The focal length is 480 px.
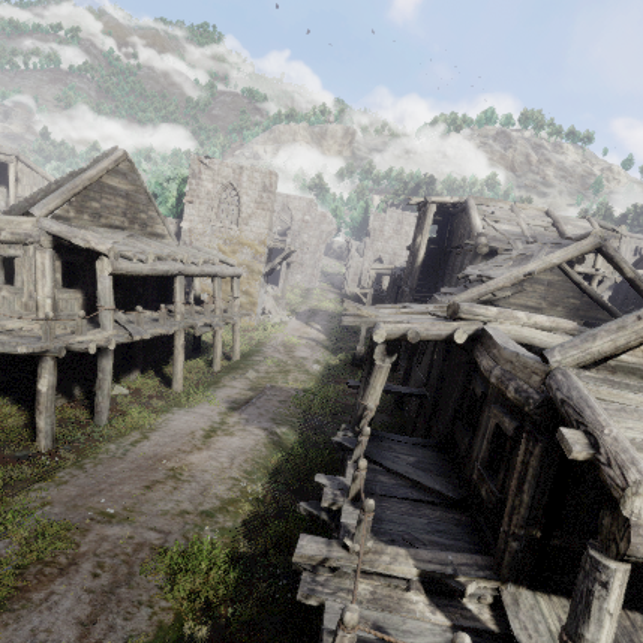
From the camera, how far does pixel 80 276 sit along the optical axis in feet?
55.9

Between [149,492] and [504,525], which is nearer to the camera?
[504,525]

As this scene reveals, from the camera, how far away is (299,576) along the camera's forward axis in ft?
29.8

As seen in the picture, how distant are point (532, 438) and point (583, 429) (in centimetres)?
117

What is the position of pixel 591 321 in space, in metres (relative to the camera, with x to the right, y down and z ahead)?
(11.44, 0.01, 19.63)

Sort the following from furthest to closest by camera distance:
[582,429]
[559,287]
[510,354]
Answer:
[559,287]
[510,354]
[582,429]

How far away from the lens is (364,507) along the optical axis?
22.4ft

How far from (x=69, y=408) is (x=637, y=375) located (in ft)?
51.9

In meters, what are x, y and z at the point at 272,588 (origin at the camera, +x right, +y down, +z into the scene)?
(-0.88, 4.87, 8.63)

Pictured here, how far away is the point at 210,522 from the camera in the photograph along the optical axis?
1036 cm

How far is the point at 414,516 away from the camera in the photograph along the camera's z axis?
807 cm

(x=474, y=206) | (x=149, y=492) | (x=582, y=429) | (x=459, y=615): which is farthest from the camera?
(x=474, y=206)

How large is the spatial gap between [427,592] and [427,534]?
1.22m

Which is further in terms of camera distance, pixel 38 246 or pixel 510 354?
pixel 38 246

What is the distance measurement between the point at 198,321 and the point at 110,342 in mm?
5461

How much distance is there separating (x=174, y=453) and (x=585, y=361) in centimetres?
1087

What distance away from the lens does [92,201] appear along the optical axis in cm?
1778

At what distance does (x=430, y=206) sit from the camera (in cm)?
2809

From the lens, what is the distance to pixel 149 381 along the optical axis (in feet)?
64.8

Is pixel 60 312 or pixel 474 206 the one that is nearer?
pixel 60 312

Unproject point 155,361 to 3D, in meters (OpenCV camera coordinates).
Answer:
(-7.58, 1.89, 22.52)

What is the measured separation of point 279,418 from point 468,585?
11.9 m

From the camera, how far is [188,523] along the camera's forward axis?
33.2 ft
